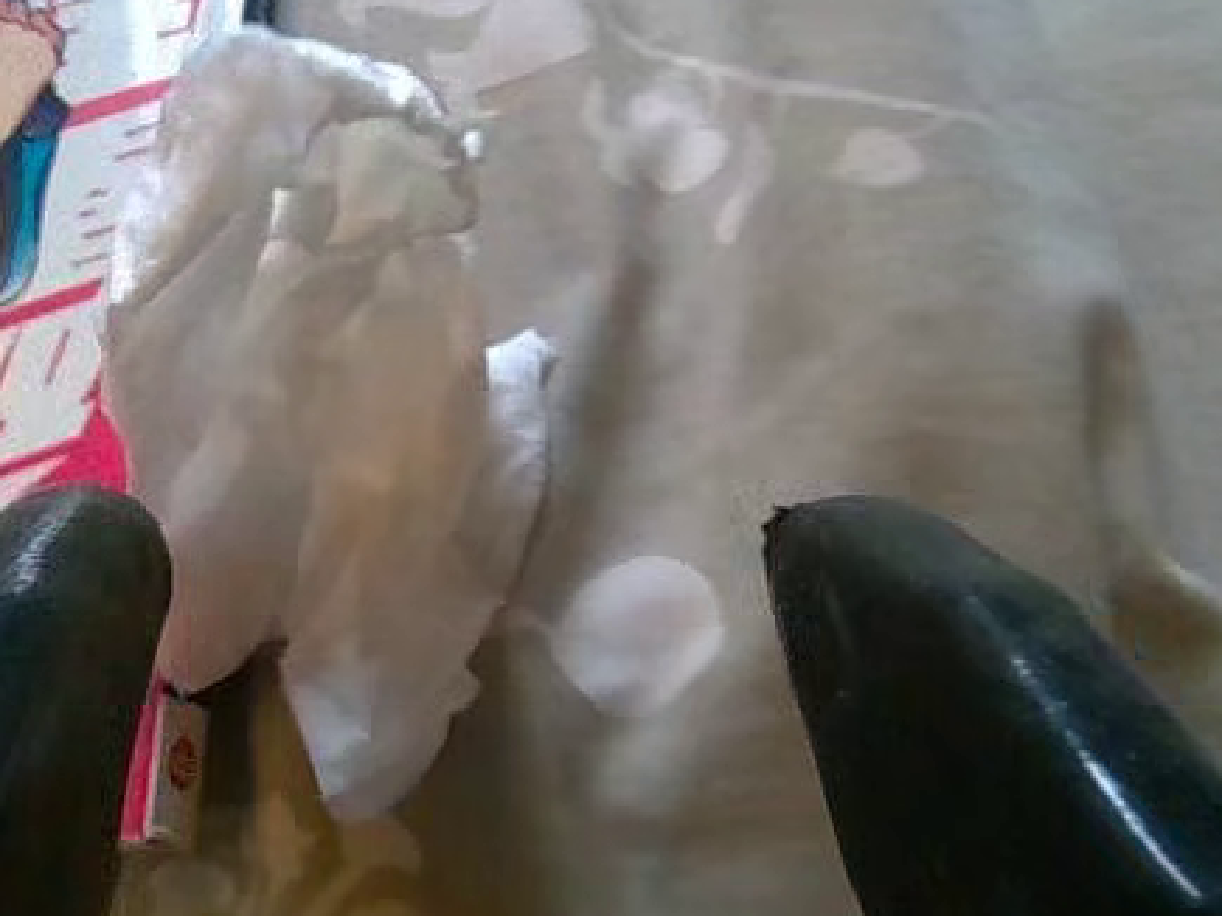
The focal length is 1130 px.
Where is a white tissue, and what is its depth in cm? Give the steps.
Location: (338, 459)
Opposite edges: (309, 758), (341, 51)
Span in the image = sqrt((341 - 309)**2 + (758 - 51)**2) = 708 px
Real span ~ 7.4 cm
Depth = focal length * real span / span in the image = 1130 * 7.4 / 708 = 11.8 cm
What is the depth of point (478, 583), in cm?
13.3
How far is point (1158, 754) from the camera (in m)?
0.06
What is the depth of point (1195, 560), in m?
0.15
